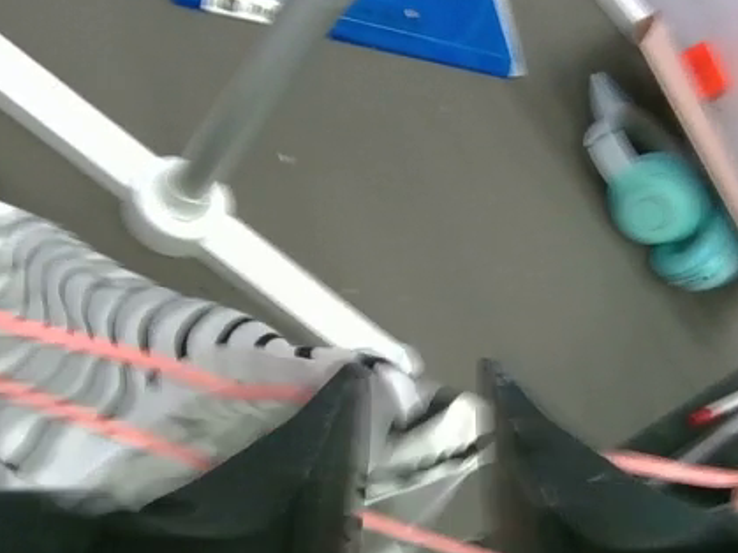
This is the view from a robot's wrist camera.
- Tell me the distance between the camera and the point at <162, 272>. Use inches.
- about 17.1 inches
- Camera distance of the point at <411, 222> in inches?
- about 21.3 inches
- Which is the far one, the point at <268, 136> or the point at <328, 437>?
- the point at <268, 136>
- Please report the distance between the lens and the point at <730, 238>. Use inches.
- about 23.9 inches
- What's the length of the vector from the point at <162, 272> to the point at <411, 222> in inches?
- about 7.7 inches
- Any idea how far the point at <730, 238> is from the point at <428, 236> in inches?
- about 11.4 inches
